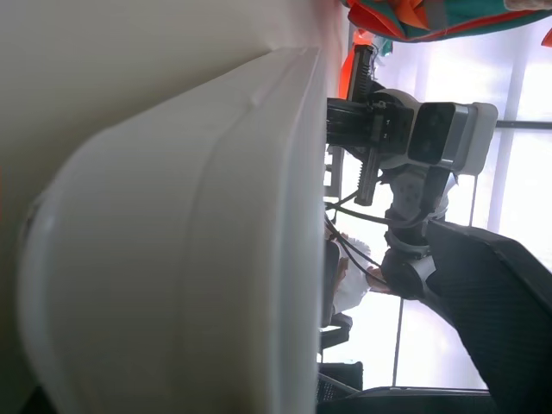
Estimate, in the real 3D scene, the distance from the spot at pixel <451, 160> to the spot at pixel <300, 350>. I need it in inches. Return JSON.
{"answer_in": 7}
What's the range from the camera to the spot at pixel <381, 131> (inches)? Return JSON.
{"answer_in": 10}
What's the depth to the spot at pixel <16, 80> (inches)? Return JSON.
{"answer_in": 3}
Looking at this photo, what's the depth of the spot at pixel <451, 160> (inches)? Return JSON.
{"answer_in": 9}
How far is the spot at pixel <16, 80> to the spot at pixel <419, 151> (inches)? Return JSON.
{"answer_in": 9}
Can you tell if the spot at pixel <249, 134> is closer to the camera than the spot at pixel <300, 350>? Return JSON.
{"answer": true}
